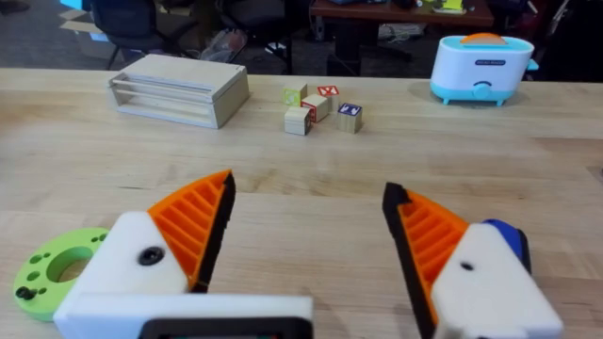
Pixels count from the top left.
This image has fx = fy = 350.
What is the longest dimension of the wooden box, in meters? Digits only. 0.207
Along the viewing direction, how far away is the wooden box, in meters? Digits only. 0.526
I'd like the distance from the camera to the blue toaster. In meters, please. Digits only. 0.511
